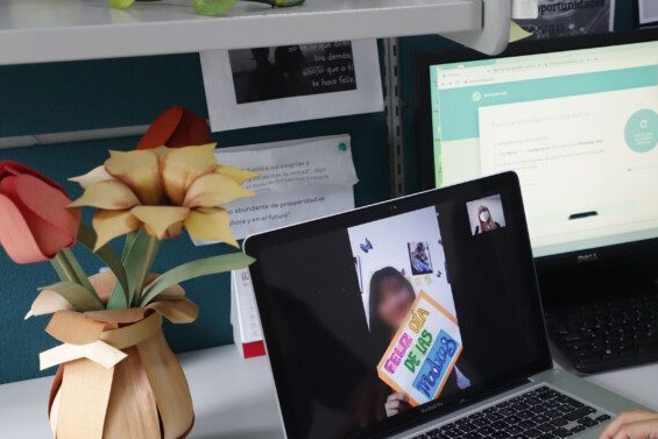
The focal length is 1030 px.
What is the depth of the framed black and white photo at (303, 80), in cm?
126.4
